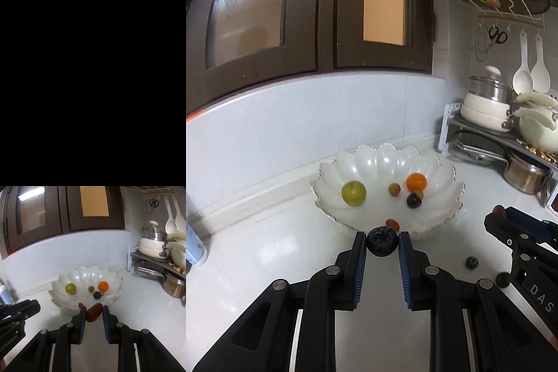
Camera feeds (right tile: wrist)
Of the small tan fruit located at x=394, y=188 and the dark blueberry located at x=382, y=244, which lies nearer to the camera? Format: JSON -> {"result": "dark blueberry"}
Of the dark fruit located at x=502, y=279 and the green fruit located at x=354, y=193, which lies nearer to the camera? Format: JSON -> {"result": "dark fruit"}
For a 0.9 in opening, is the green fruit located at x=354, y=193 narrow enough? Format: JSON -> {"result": false}
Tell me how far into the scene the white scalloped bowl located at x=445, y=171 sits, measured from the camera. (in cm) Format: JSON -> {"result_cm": 36.9}
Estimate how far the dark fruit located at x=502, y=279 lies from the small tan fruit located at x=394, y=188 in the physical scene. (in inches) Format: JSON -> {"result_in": 10.6}
